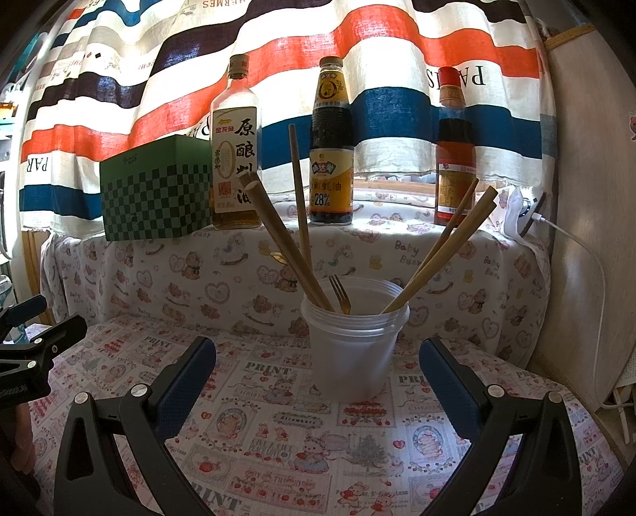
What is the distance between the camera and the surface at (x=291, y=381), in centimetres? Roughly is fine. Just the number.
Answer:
24
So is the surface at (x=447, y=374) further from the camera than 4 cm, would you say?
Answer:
Yes
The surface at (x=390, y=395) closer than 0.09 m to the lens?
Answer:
No
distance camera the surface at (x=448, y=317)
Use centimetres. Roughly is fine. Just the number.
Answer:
30
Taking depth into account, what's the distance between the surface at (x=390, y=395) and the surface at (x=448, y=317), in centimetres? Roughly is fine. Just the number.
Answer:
15
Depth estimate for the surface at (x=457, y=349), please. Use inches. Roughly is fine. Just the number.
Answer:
11
